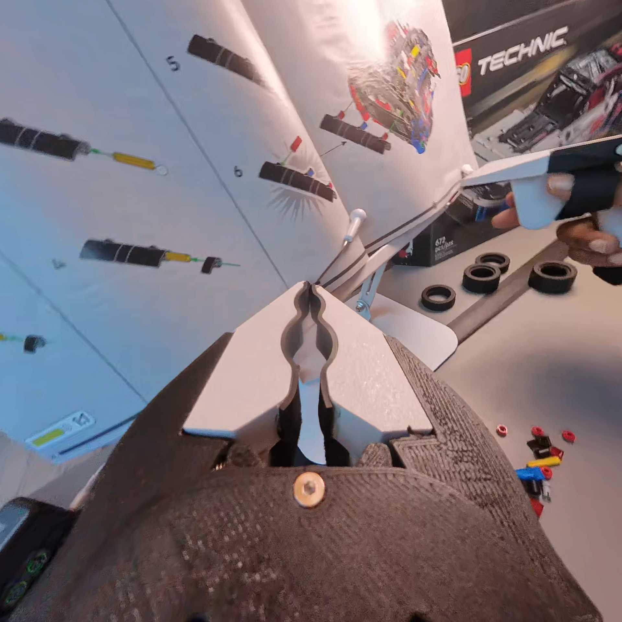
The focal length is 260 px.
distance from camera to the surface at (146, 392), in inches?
4.9 in.
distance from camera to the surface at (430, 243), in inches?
15.9 in.
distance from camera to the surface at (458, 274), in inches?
15.8 in.
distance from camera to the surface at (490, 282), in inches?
13.6 in.
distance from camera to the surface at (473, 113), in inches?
12.3 in.
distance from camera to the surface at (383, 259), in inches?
7.5 in.
